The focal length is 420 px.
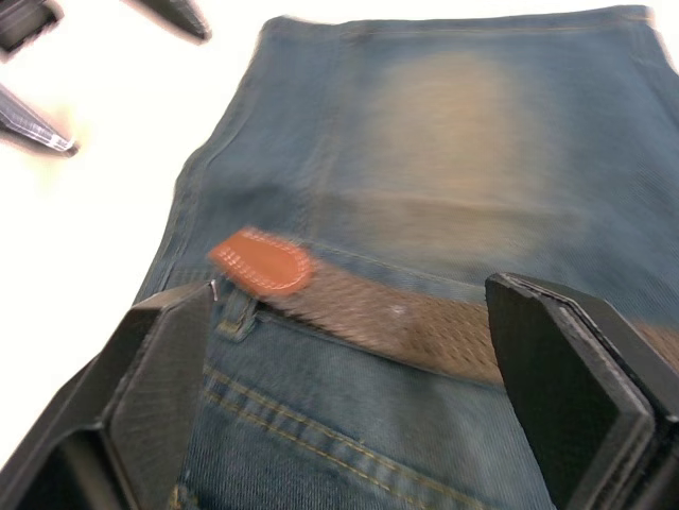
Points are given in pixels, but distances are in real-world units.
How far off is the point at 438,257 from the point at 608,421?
10.4 centimetres

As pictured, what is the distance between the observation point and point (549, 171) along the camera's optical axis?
17.3cm

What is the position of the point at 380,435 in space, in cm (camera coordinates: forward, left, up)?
(11.7, -1.1, -5.2)

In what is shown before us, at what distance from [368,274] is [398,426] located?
5.3cm

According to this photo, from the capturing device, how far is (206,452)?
0.119m

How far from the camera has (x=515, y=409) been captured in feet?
0.270

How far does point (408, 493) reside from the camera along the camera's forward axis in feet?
0.352

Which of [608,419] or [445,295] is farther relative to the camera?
[445,295]

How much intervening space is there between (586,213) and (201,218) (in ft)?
0.544

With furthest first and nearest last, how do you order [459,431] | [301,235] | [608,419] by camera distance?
[301,235], [459,431], [608,419]

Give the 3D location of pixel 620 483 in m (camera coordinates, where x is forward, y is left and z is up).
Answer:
(0.055, -0.038, -0.031)

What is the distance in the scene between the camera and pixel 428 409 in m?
0.118

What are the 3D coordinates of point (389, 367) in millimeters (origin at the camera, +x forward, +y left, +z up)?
(125, -15, -35)

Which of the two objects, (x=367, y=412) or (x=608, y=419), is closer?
(x=608, y=419)

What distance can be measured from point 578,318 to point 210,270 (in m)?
0.134

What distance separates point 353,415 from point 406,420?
1.5cm

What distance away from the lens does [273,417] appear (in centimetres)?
12.5

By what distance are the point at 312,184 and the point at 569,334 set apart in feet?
0.438

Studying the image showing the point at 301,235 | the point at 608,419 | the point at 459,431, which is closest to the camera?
the point at 608,419

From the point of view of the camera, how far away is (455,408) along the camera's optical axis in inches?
4.61

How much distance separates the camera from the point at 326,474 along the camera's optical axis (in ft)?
0.373

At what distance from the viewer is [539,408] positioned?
0.232 ft
